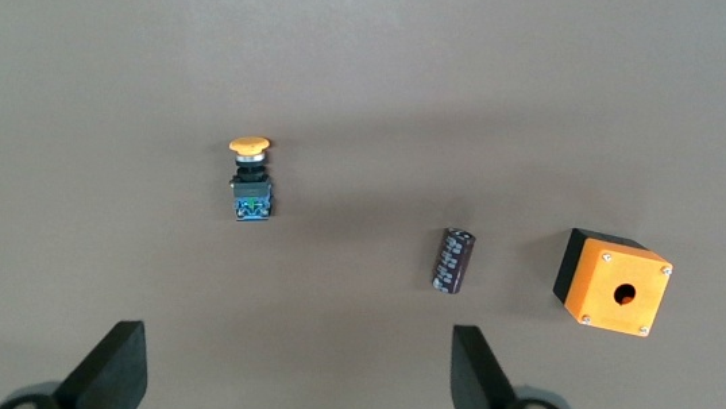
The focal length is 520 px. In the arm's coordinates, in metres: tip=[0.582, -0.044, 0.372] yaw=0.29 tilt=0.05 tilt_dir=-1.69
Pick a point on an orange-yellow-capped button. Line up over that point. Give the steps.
Orange-yellow-capped button: pixel (250, 178)
Going straight down, the gripper lands at: (330, 149)
Offset right in the image ~ -0.079 m
Offset up in the image ~ -0.026 m
Image right, in the arm's axes = (cos(yaw), sin(yaw)) = (cos(0.29), sin(0.29)) = (0.958, 0.286)
Image up, in the arm's axes = (-sin(yaw), cos(yaw)) = (-0.286, 0.958)
Move = offset right * image right + offset up * image up = -0.079 * (0.958, 0.286) + (-0.026) * (-0.286, 0.958) = (-0.068, -0.048) m
New position = tip + move = (0.582, -0.044) + (-0.068, -0.048) = (0.514, -0.092) m
Length of the move = sqrt((-0.068)**2 + (-0.048)**2) = 0.083 m
Lined up already (within 0.02 m)? 0.083 >= 0.02, so no
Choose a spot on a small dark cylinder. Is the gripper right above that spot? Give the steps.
Small dark cylinder: pixel (455, 261)
Going straight down, the gripper lands at: (330, 149)
Offset right in the image ~ 0.124 m
Offset up in the image ~ -0.112 m
Image right, in the arm's axes = (cos(yaw), sin(yaw)) = (cos(0.29), sin(0.29)) = (0.958, 0.286)
Image up, in the arm's axes = (-sin(yaw), cos(yaw)) = (-0.286, 0.958)
Move = offset right * image right + offset up * image up = 0.124 * (0.958, 0.286) + (-0.112) * (-0.286, 0.958) = (0.151, -0.072) m
New position = tip + move = (0.582, -0.044) + (0.151, -0.072) = (0.733, -0.116) m
Length of the move = sqrt(0.151**2 + (-0.072)**2) = 0.167 m
Lined up (within 0.02 m)? 0.167 >= 0.02, so no
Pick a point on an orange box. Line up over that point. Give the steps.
Orange box: pixel (614, 282)
Going straight down, the gripper lands at: (330, 149)
Offset right in the image ~ 0.269 m
Offset up in the image ~ -0.123 m
Image right, in the arm's axes = (cos(yaw), sin(yaw)) = (cos(0.29), sin(0.29)) = (0.958, 0.286)
Image up, in the arm's axes = (-sin(yaw), cos(yaw)) = (-0.286, 0.958)
Move = offset right * image right + offset up * image up = 0.269 * (0.958, 0.286) + (-0.123) * (-0.286, 0.958) = (0.293, -0.041) m
New position = tip + move = (0.582, -0.044) + (0.293, -0.041) = (0.875, -0.085) m
Length of the move = sqrt(0.293**2 + (-0.041)**2) = 0.296 m
Lined up already (within 0.02 m)? 0.296 >= 0.02, so no
